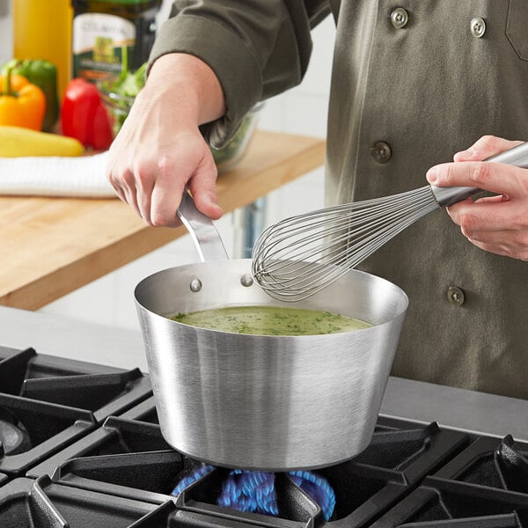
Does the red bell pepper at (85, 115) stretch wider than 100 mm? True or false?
false
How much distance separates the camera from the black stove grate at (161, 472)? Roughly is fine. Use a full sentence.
Seen from the camera, the black stove grate at (161, 472) lies at a depth of 1148 mm.
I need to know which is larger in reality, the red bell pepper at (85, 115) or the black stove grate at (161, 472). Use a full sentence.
The larger object between the red bell pepper at (85, 115) and the black stove grate at (161, 472) turns out to be the black stove grate.
